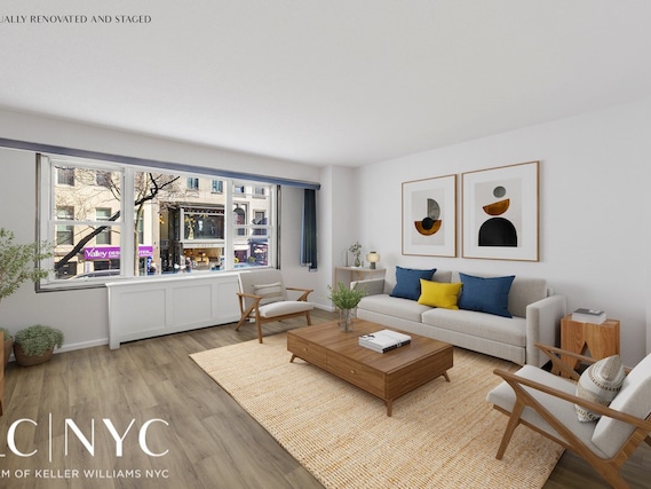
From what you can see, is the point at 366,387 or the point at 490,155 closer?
the point at 366,387

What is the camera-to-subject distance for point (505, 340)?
3.16 meters

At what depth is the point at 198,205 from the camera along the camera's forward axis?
492cm

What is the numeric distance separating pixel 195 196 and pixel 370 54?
3.56 m

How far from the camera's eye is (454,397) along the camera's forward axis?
2.62 meters

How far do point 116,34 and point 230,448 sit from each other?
9.05 feet

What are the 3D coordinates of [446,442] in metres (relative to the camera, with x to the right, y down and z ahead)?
(0.79, 1.29, 2.07)

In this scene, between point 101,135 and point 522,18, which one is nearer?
point 522,18

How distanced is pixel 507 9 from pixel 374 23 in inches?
29.6

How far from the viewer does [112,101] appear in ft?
10.0

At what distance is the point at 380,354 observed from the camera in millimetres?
2718

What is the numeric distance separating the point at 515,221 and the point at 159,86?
4.07 metres

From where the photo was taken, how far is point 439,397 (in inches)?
103

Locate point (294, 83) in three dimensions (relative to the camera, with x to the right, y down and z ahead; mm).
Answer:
(-263, -1366, 2700)

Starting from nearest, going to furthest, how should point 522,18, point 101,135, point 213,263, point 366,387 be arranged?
point 522,18
point 366,387
point 101,135
point 213,263

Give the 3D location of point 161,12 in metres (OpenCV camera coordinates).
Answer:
(-0.95, -1.35, 1.85)

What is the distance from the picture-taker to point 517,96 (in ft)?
9.71

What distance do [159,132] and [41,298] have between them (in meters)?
2.32

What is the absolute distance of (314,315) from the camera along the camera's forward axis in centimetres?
536

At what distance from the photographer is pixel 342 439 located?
2107 millimetres

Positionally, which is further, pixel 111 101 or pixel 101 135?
pixel 101 135

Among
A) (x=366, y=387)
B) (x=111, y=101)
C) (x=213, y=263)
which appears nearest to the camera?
(x=366, y=387)

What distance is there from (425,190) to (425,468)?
3747 mm
